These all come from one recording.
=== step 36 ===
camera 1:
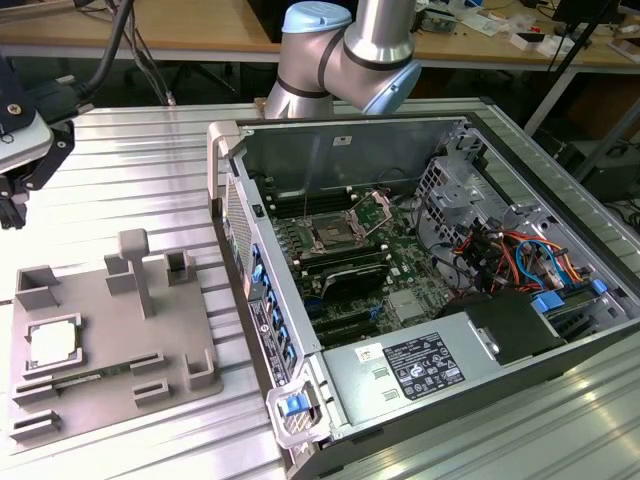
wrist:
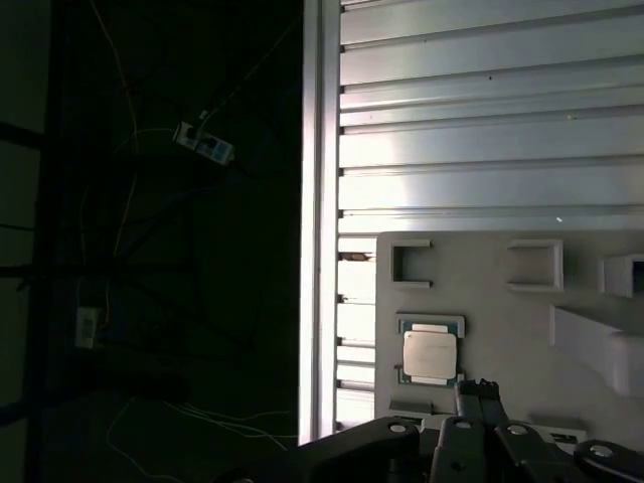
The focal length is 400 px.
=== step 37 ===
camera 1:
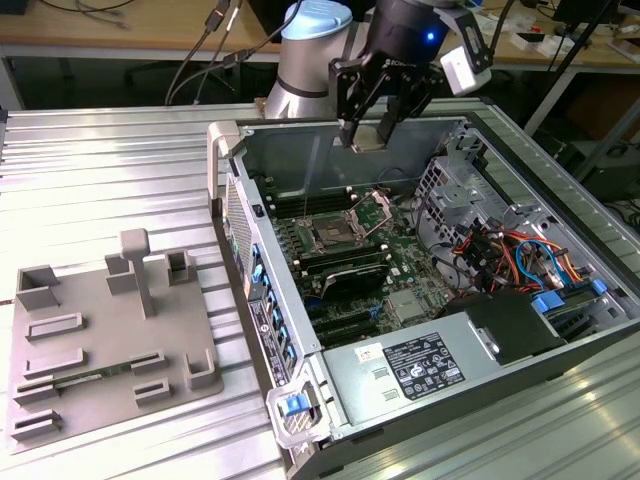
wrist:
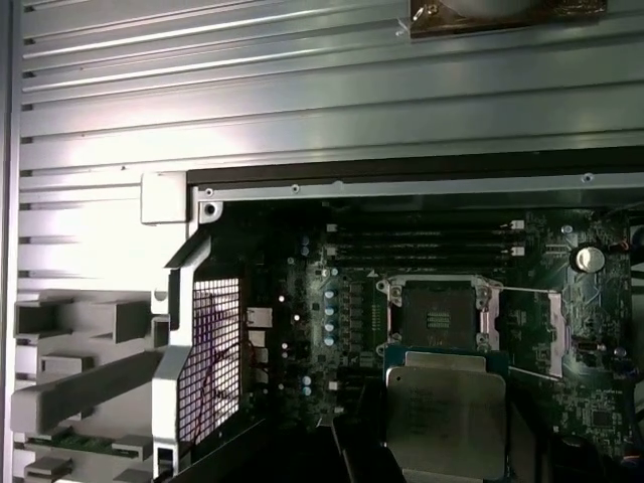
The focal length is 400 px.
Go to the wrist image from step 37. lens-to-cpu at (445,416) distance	12 centimetres
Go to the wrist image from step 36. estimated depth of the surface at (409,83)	35 centimetres
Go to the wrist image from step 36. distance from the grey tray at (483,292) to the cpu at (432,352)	6 centimetres
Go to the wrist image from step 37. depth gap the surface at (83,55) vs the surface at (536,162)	26 centimetres
